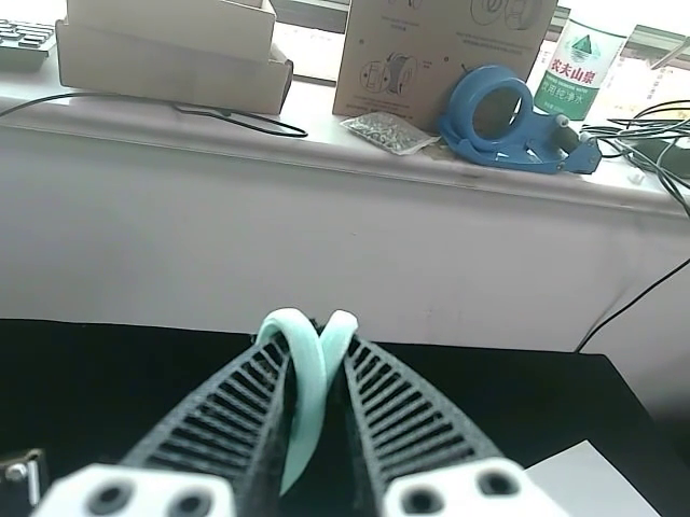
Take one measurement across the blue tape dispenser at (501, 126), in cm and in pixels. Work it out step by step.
Actual size ≈ 13.6 cm
Endpoints: (455, 89), (557, 171)
Size in the image = √((557 − 455)² + (171 − 89)²) = 131 px
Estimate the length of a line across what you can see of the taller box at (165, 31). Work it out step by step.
Actual size ≈ 13.3 cm
Endpoints: (102, 31), (272, 31)
Size in the image = 272 − 102 = 170 px
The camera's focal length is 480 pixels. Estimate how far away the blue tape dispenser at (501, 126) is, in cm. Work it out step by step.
Depth = focal length × actual size / size in the image = 480 × 13.6 / 131 = 49.8 cm
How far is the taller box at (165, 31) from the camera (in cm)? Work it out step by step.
Depth = focal length × actual size / size in the image = 480 × 13.3 / 170 = 37.6 cm
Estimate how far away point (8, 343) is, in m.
0.532
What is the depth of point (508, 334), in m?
0.647
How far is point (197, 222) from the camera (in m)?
0.486
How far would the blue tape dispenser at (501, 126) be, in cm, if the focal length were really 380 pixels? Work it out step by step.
Depth = focal length × actual size / size in the image = 380 × 13.6 / 131 = 39.5 cm
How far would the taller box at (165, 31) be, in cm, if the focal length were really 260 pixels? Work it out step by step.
Depth = focal length × actual size / size in the image = 260 × 13.3 / 170 = 20.3 cm
